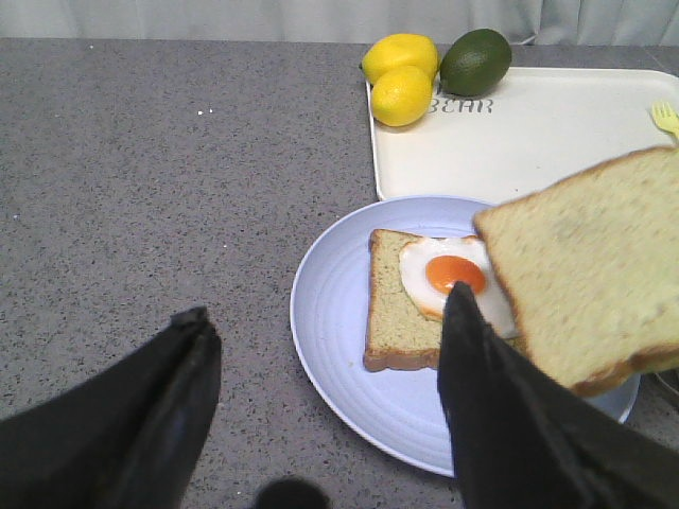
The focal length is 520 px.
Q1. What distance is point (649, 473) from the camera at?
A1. 0.065 metres.

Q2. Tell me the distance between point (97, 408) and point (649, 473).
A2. 0.073 metres.

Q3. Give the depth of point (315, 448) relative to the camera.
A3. 0.308 metres.

